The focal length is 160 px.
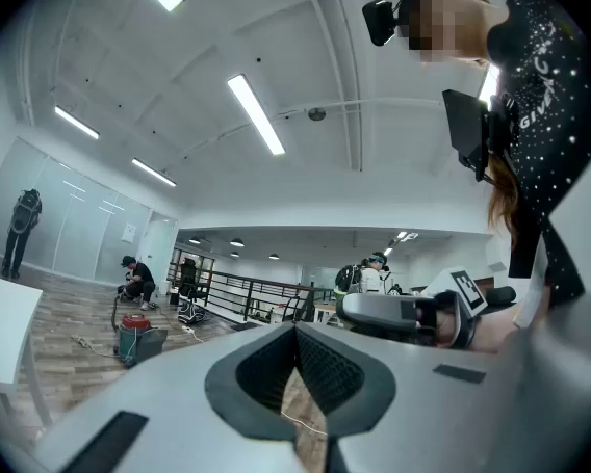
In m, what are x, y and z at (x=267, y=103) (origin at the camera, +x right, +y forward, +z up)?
(-0.446, 2.135, 2.198)

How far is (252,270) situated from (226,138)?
5369 millimetres

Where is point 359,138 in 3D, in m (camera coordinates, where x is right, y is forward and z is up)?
(1.066, 2.299, 1.644)

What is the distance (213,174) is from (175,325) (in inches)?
160.37

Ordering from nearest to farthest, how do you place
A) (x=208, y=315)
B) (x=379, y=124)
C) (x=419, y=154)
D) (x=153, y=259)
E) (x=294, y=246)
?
(x=379, y=124) < (x=419, y=154) < (x=208, y=315) < (x=153, y=259) < (x=294, y=246)

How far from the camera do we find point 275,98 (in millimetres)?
2044

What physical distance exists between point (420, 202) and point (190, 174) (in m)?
6.081

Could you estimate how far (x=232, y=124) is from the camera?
270.9 centimetres

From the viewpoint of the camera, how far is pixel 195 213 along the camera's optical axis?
4559 millimetres

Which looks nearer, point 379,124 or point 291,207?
point 379,124

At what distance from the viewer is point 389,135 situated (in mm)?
2287

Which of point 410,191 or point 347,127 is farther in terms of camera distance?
point 410,191

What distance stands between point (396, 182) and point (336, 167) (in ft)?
4.269

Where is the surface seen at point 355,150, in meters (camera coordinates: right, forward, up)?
(1.145, 2.717, 1.668)

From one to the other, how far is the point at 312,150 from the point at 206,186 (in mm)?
3674

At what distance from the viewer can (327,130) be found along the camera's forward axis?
2492 mm

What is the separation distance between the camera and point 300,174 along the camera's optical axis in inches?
138.84

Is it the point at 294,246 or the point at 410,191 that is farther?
the point at 294,246

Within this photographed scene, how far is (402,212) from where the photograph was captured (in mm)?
2624

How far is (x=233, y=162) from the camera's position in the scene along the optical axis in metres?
3.798

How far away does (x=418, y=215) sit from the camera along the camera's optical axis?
8.238 ft

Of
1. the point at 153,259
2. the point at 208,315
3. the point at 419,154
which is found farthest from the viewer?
the point at 153,259

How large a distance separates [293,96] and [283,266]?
5.589 m
